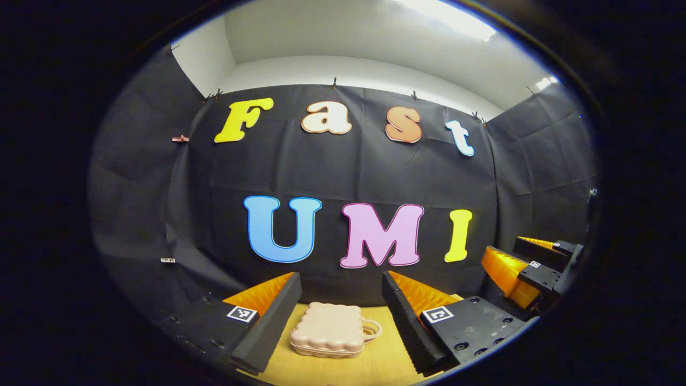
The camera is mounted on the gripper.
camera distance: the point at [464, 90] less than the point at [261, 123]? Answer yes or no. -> No.
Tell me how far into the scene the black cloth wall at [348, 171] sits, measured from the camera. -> 74.6 cm.
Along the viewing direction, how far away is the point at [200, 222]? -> 63.3 cm.
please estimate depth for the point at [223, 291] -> 61.7 cm.
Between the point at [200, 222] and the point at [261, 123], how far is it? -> 66.3 cm.
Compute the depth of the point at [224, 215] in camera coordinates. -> 65.3 cm.
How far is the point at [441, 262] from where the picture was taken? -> 71.0 cm.
